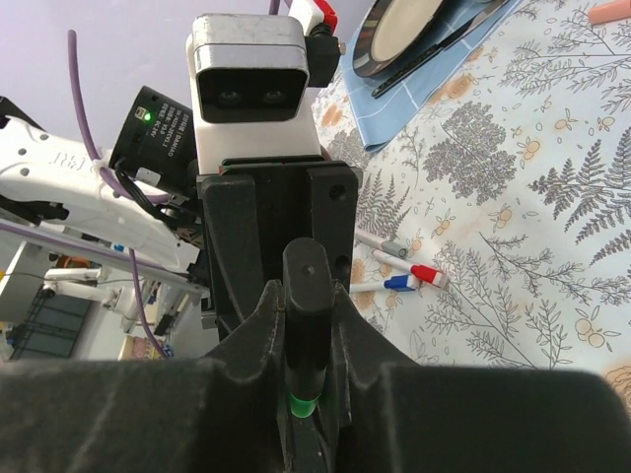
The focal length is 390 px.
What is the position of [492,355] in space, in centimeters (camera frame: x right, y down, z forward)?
(12.6, 8.2, 27.5)

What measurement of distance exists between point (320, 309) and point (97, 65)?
2.662 ft

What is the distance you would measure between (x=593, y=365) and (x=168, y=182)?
273 millimetres

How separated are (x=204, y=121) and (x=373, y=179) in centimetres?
34.5

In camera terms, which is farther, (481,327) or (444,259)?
(444,259)

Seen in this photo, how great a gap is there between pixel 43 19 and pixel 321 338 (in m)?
0.831

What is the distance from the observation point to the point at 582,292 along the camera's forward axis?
24.0cm

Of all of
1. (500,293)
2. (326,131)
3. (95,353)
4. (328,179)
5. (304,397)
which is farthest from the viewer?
(95,353)

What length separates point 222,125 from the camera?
0.174 m

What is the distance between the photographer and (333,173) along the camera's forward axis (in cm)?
16.9

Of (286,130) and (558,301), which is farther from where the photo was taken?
(558,301)

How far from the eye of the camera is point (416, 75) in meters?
0.496

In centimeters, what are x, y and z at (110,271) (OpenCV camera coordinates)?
(-78.1, 11.7, 146.6)

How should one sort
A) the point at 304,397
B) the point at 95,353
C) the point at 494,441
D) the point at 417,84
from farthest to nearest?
the point at 95,353, the point at 417,84, the point at 304,397, the point at 494,441

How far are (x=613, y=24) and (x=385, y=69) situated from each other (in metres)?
0.277

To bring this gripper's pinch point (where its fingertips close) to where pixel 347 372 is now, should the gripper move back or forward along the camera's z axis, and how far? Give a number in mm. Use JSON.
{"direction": "back", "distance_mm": 83}

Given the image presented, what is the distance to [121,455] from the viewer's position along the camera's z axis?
0.030 meters

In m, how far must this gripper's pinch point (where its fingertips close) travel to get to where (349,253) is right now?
0.034

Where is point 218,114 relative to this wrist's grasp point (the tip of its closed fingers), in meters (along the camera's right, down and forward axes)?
(-0.040, -0.073, 0.017)

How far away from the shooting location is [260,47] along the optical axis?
0.459ft

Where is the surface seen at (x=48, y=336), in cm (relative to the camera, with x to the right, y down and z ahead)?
(-188.3, 67.5, 270.0)

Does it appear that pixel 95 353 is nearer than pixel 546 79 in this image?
No

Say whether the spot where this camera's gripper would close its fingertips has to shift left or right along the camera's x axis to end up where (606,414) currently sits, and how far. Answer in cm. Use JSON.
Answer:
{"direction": "right", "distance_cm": 2.5}

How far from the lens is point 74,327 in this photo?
279.5 centimetres

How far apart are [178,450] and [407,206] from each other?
1.320ft

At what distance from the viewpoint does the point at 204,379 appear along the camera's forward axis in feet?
0.130

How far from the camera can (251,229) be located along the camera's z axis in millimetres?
164
